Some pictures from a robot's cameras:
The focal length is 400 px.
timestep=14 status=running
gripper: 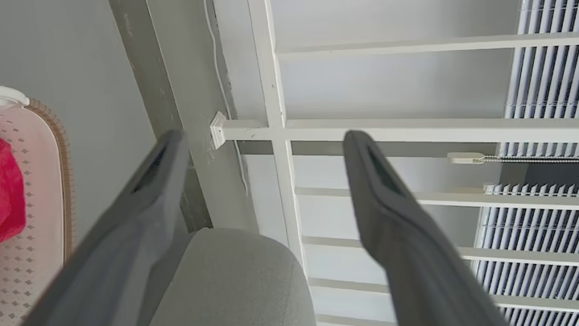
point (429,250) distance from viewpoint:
0.073 metres
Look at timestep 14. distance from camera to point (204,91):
0.926 metres
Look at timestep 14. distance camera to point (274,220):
1.450 metres
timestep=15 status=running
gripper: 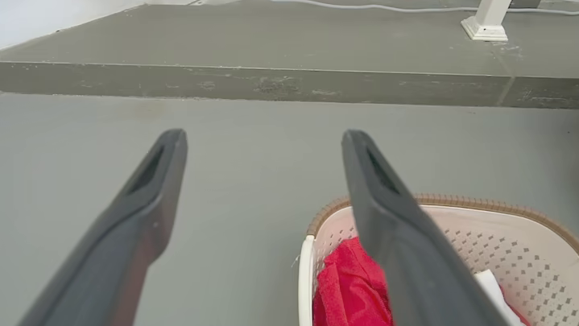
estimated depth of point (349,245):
0.469 metres
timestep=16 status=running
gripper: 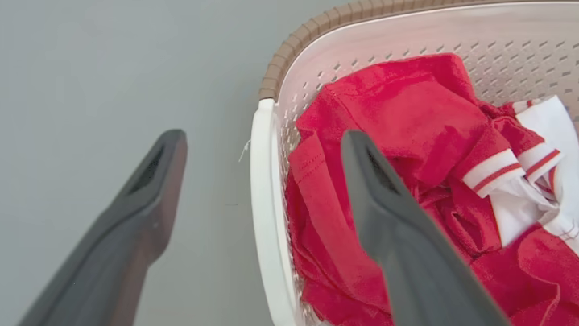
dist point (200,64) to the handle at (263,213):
0.231 metres
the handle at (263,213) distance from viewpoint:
0.181 metres
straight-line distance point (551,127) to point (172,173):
0.277 metres
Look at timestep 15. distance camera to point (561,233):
0.428 metres
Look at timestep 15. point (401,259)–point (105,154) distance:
0.662 metres
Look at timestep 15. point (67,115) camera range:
0.701 metres
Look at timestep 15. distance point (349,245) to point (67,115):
0.568 metres
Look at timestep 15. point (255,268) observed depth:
0.538 metres
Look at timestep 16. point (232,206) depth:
0.333 metres
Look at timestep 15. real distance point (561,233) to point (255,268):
0.346 metres
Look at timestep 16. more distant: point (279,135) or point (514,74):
point (514,74)
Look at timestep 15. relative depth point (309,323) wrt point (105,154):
-0.300 metres
